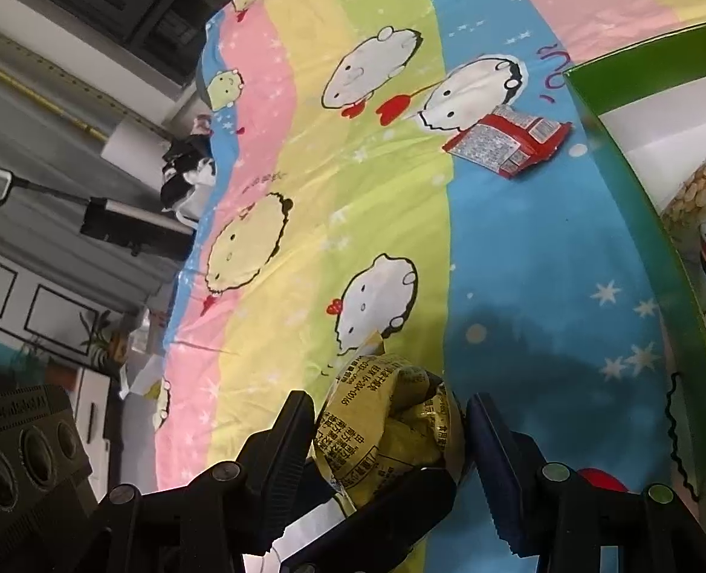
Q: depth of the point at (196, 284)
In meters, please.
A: 0.465m
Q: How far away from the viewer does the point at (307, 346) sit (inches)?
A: 11.1in
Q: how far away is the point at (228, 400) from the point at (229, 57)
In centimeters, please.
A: 57.6cm
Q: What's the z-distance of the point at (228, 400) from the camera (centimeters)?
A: 32.6cm
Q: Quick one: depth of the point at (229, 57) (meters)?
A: 0.553m
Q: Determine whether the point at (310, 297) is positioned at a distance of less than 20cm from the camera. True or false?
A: False
